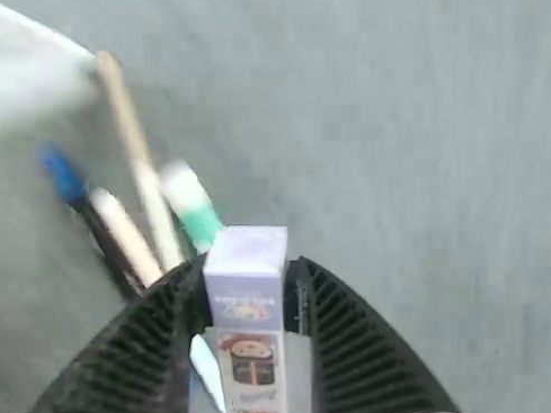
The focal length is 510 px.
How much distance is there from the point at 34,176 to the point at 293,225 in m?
0.141

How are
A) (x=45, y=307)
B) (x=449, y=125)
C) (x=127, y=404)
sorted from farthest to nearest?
(x=449, y=125) > (x=45, y=307) > (x=127, y=404)

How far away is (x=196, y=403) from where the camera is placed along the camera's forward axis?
0.917ft

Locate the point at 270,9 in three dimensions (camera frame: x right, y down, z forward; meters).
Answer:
(-0.003, -0.112, 0.291)

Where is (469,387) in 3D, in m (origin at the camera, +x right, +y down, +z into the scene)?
(0.114, 0.107, 0.301)

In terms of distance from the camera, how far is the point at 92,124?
0.905 feet

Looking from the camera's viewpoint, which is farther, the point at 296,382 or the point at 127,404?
the point at 296,382

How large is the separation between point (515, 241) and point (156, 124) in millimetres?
222

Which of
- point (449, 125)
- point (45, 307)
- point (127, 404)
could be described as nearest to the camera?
point (127, 404)

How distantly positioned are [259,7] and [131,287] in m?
0.171

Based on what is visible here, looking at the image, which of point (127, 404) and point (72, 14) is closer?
point (127, 404)

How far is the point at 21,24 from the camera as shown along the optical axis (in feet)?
0.892

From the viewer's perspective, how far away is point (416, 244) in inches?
11.79

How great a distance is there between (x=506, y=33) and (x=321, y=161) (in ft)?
0.463

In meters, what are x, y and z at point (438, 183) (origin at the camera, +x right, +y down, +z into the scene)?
(0.097, -0.013, 0.303)

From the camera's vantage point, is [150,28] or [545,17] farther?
[545,17]

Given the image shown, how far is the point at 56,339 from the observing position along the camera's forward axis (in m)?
0.270

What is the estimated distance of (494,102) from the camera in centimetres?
31.0

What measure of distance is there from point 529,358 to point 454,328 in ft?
0.168

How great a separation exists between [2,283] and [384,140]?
0.728ft

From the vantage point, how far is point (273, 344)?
12.8 cm

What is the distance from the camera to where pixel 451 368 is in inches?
11.81

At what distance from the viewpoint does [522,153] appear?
1.022 ft
